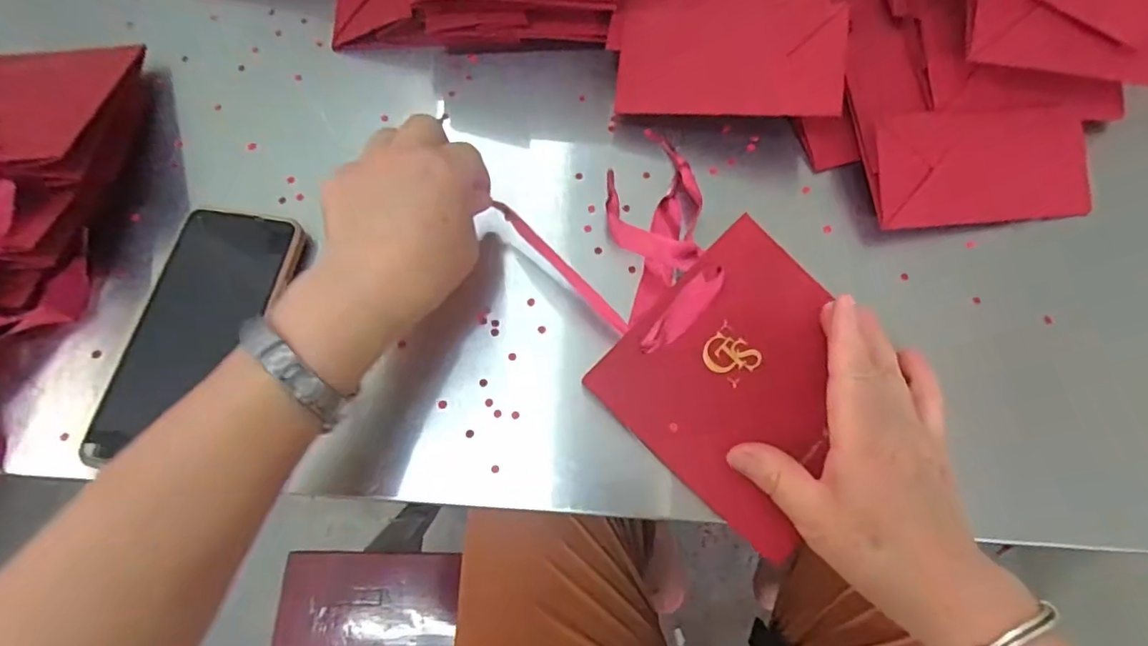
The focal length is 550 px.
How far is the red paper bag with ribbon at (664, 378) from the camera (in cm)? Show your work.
Endpoints: (495, 203), (786, 557)
Physical size ≈ 26.7 cm
Size in pixels = √((786 − 495)² + (557 − 203)²) = 458 px
Distance = focal length × physical size ÷ size in pixels = 550 × 26.7 ÷ 458 = 32.1 cm
